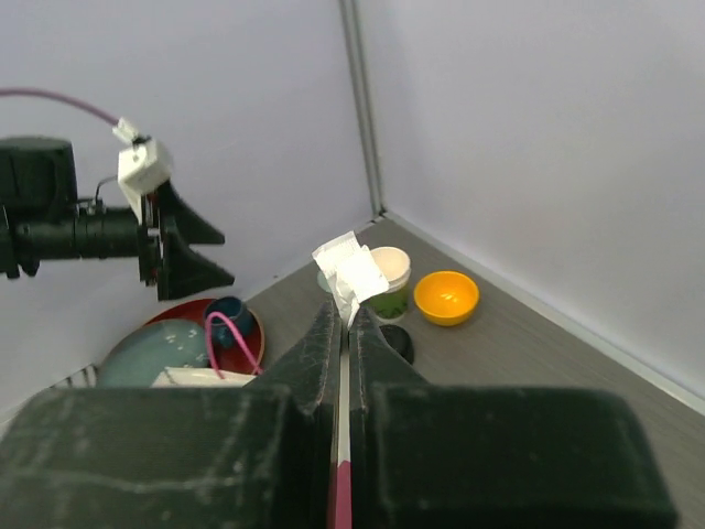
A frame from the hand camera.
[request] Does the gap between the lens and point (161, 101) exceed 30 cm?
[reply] yes
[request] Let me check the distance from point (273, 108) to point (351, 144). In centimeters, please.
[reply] 21.4 cm
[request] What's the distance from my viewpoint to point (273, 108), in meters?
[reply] 0.817 m
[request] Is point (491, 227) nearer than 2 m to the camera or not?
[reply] yes
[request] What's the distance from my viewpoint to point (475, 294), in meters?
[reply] 0.755 m
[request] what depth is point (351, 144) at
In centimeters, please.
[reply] 96.9 cm
